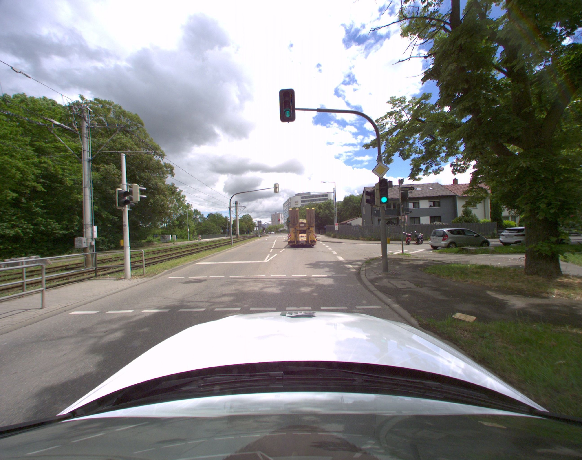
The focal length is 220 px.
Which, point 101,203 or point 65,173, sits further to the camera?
point 101,203

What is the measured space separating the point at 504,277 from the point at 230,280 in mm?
7329

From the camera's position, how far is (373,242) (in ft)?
83.1

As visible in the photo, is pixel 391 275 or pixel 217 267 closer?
pixel 391 275

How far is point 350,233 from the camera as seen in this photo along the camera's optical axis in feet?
96.8

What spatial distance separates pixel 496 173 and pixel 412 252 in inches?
365

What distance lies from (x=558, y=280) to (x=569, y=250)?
73cm

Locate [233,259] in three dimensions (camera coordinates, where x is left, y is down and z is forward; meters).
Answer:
(3.33, 1.66, 11.85)

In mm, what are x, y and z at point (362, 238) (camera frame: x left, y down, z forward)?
(-8656, 1263, 27923)

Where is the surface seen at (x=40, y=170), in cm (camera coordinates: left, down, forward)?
(2054, -461, 1758)

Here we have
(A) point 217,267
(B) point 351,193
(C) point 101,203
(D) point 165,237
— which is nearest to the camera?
(A) point 217,267

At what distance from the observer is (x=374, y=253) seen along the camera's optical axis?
1414 centimetres

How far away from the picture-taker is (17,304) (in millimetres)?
4623

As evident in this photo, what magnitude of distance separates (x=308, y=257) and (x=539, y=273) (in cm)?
869

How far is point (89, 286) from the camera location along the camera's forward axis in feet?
20.5

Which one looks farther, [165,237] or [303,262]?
[165,237]

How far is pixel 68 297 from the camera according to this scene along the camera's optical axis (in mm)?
5028

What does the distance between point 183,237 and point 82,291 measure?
45862 mm

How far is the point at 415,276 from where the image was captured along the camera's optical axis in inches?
247

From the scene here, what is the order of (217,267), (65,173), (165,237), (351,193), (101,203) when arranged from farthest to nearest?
(351,193), (165,237), (101,203), (65,173), (217,267)

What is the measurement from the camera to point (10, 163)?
13976 mm

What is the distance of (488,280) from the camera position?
5.17 metres

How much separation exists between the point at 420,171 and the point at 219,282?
10700 mm
